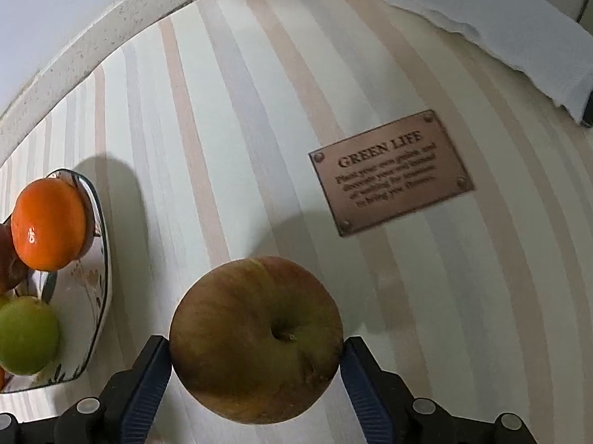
The breadth of the large orange-yellow apple is about 62 mm.
When the brown plaque and the large orange-yellow apple are compared by distance to the camera, the closer is the large orange-yellow apple.
Straight-line distance, the brown plaque seen at (386, 172) to the large orange-yellow apple seen at (255, 332): 100 mm.
